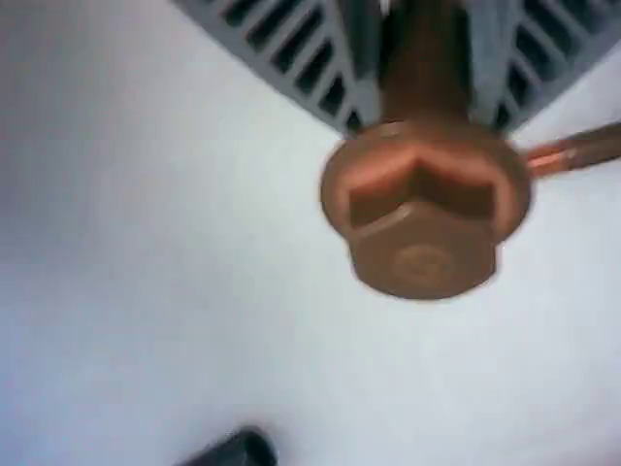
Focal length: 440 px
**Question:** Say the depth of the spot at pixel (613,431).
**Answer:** I'd estimate 9.0 in.

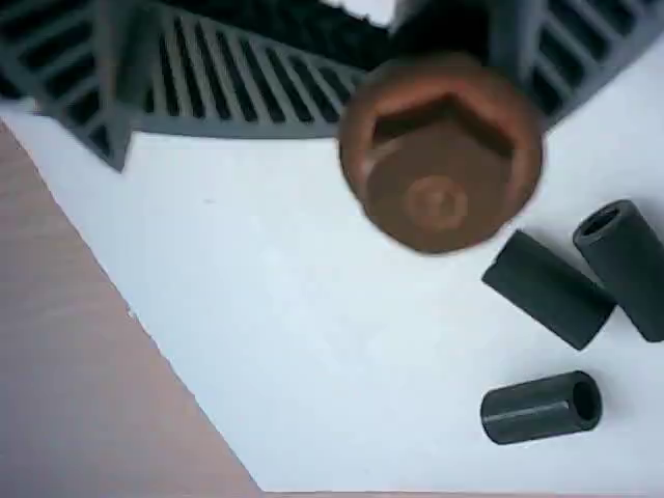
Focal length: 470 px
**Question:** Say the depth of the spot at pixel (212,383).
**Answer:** I'd estimate 9.0 in.

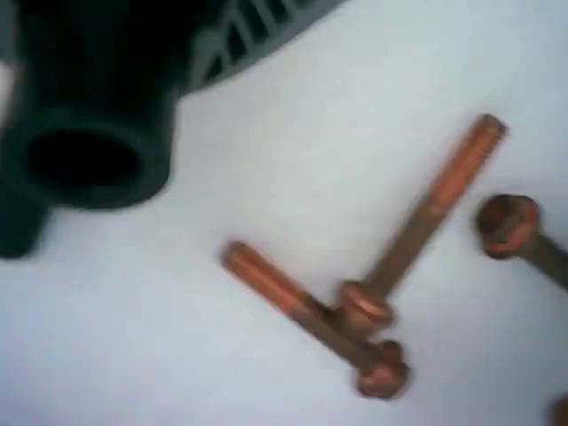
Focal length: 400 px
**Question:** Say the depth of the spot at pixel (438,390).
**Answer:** I'd estimate 7.5 in.

